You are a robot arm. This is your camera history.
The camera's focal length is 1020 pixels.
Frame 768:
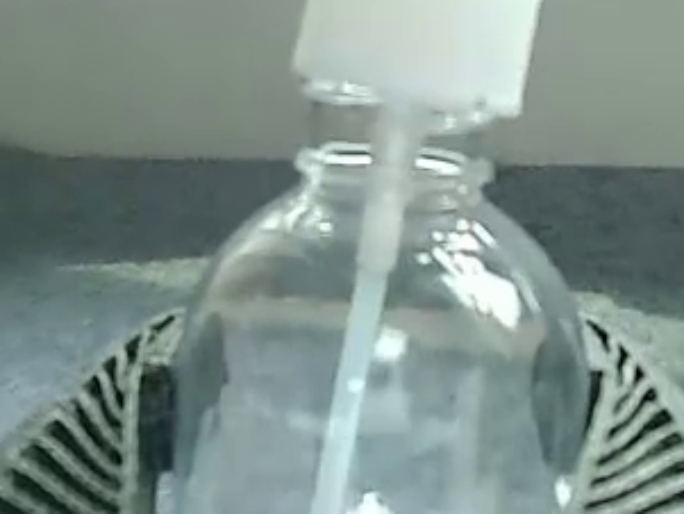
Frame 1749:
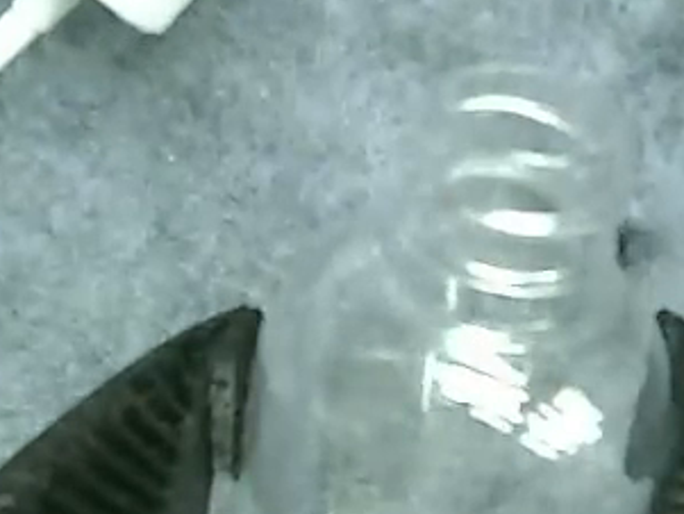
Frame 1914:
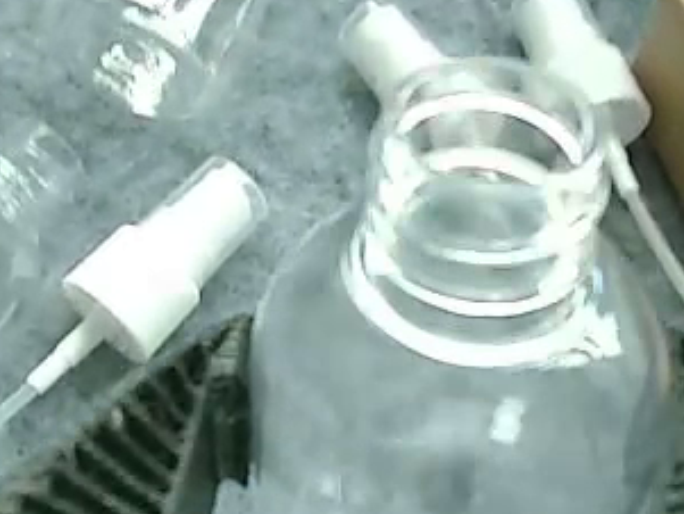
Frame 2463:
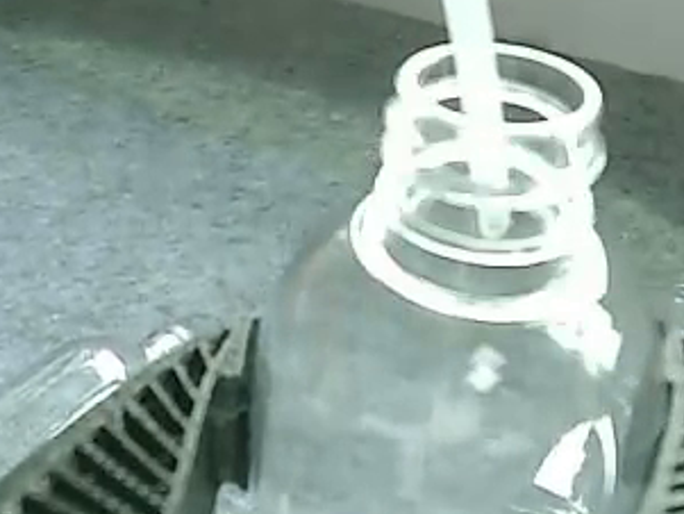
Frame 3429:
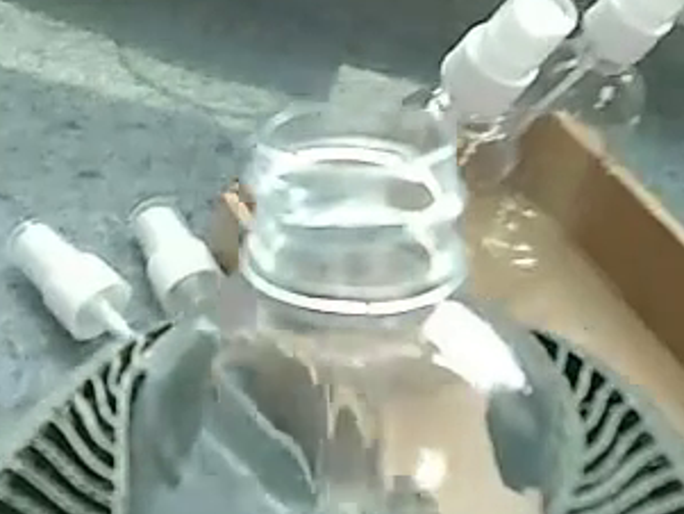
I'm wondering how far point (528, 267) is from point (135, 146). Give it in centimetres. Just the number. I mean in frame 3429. 15.8
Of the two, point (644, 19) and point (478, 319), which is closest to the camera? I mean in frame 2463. point (478, 319)
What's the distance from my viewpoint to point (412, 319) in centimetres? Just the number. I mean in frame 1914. 10.5
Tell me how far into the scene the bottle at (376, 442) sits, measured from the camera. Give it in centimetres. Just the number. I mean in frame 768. 10.2
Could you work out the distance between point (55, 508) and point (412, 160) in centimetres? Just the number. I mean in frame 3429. 4.6
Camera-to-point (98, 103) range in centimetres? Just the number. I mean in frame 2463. 47.3
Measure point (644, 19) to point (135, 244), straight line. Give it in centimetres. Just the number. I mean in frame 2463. 25.9
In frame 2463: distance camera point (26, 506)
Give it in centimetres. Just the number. 9.8
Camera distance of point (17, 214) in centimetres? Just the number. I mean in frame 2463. 39.7
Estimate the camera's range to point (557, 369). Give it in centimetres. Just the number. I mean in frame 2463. 11.0
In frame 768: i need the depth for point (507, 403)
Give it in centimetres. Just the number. 10.3
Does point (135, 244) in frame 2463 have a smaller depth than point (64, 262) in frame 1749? No.
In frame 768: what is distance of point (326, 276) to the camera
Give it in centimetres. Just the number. 10.0
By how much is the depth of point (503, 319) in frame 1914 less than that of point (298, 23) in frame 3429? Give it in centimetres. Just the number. 36.0
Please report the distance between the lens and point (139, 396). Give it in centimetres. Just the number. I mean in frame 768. 10.8
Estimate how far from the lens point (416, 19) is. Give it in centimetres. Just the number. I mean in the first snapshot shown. 8.9
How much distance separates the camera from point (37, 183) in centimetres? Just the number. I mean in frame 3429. 36.9
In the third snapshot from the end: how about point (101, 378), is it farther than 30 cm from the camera No.
